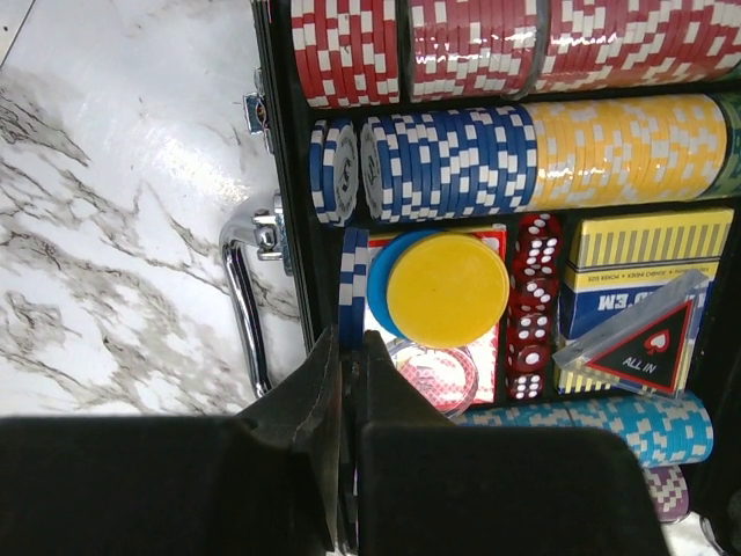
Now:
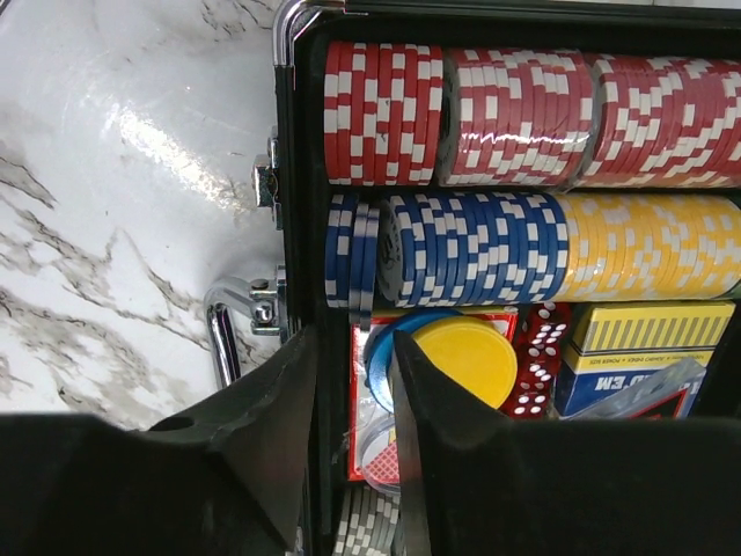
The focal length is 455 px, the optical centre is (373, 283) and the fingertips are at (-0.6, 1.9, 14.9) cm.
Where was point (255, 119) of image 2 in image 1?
[248, 69]
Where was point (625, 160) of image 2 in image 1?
[578, 52]
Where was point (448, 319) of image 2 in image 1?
[436, 234]
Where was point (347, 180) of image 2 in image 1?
[323, 98]
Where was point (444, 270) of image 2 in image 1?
[419, 175]
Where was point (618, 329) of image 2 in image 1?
[612, 242]
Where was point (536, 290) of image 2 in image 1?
[512, 192]
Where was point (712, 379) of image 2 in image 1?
[722, 294]
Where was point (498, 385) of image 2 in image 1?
[492, 301]
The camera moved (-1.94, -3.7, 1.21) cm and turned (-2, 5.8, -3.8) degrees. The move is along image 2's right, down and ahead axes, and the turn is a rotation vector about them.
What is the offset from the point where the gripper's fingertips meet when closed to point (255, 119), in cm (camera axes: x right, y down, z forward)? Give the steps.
Match in image 1: (248, 69)
Lens distortion: small
Without the rotation = (248, 69) rotated by (2, -5.8, 3.8) degrees = (210, 32)
Shift in y = 32 - 119 = -87 px
Pixels from centre = 32 - 283 = -251 px
Depth = (focal length · move down - pixels from centre · move ahead) / shift = (455 · (-3.7) - (-251) · 1.21) / (-87) = (-1683.5 - (-303.71)) / (-87) = -1379.79 / (-87) = 15.9 cm
Right of the camera = (x - centre x) · depth / focal length = (255 - 373) · 15.9 / 455 = -4.1 cm
Down from the camera = (y - centre y) · depth / focal length = (119 - 283) · 15.9 / 455 = -5.7 cm
From the fingertips = (right, down, depth) - fingertips = (-4.1, -5.7, 15.9) - (-0.6, 1.9, 14.9) = (-3.5, -7.6, 1.0) cm
Would closing now pinch that exact spot? no
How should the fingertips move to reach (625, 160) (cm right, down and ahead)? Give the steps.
Match in image 1: (578, 52)
Lens distortion: small
Without the rotation = (578, 52) rotated by (2, -5.8, 3.8) degrees = (543, 54)
Shift in y = 54 - 160 = -106 px
Pixels from centre = 54 - 283 = -229 px
Depth = (focal length · move down - pixels from centre · move ahead) / shift = (455 · (-3.7) - (-229) · 1.21) / (-106) = (-1683.5 - (-277.09)) / (-106) = -1406.41 / (-106) = 13.3 cm
Right of the camera = (x - centre x) · depth / focal length = (625 - 373) · 13.3 / 455 = 7.4 cm
Down from the camera = (y - centre y) · depth / focal length = (160 - 283) · 13.3 / 455 = -3.6 cm
From the fingertips = (right, down, depth) - fingertips = (7.4, -3.6, 13.3) - (-0.6, 1.9, 14.9) = (8.0, -5.5, -1.6) cm
Would closing now pinch that exact spot? no
